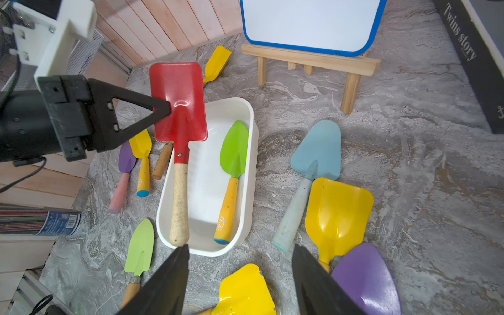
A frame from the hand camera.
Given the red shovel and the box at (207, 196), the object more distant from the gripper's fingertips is the box.
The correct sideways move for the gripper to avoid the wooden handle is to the right.
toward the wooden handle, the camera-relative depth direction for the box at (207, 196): closer
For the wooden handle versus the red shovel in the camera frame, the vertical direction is down.
